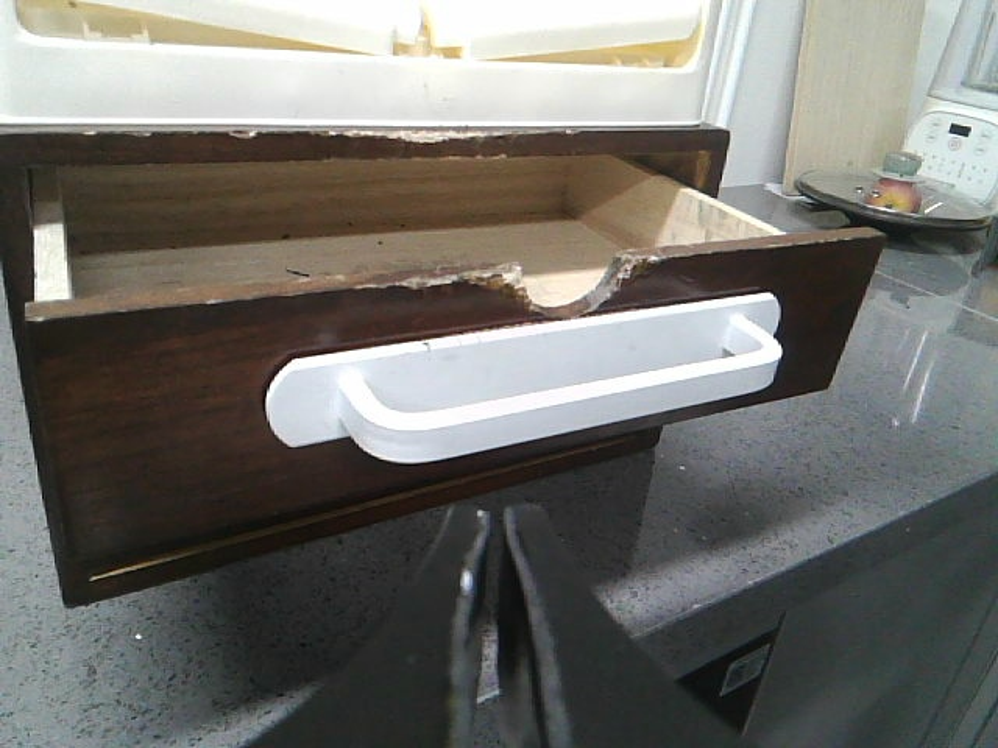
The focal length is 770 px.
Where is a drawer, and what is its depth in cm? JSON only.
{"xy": [189, 362], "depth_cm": 21.4}
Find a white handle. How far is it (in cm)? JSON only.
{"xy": [414, 404], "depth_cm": 24.1}
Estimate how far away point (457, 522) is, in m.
0.10
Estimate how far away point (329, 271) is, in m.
0.40
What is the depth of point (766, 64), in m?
1.23
